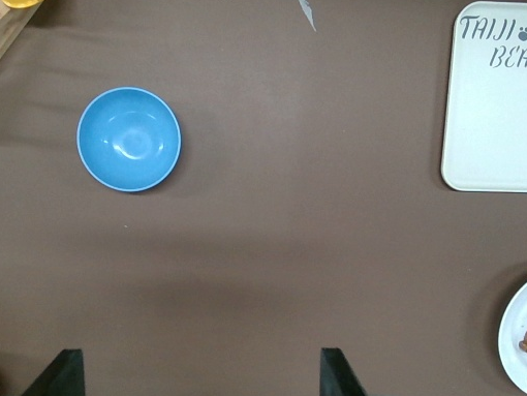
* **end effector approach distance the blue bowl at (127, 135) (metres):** 0.402
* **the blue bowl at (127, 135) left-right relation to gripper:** left
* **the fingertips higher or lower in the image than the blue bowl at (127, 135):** lower
